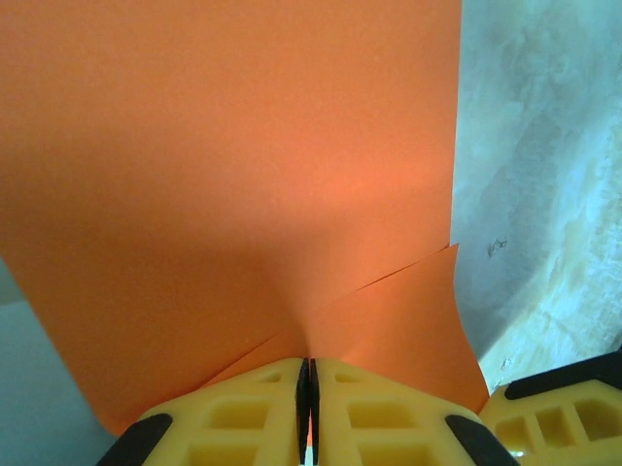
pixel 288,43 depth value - 7.1 cm.
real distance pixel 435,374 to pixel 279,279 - 7.9 cm.
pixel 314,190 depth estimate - 8.3 cm.
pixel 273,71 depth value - 7.0 cm.
